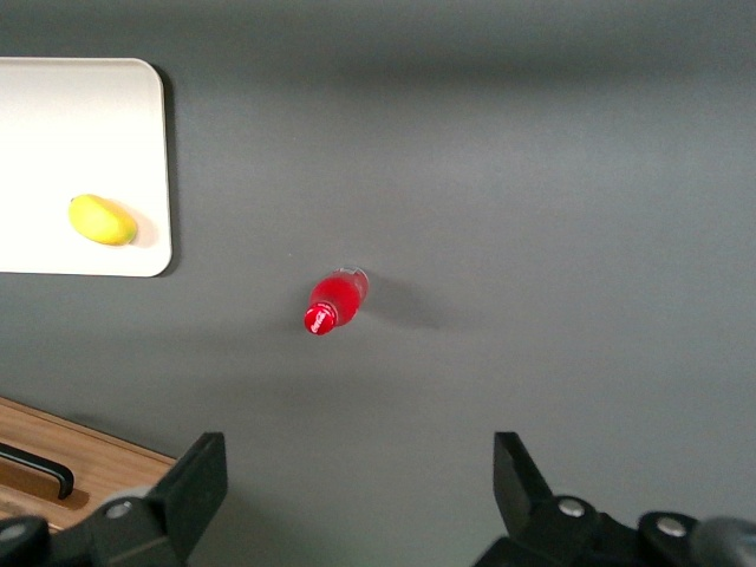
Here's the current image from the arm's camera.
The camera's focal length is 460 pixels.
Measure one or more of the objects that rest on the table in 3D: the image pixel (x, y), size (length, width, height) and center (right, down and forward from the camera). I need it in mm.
1. red bottle: [336, 300], [45, 42, 182], [-37, 10, 493] mm

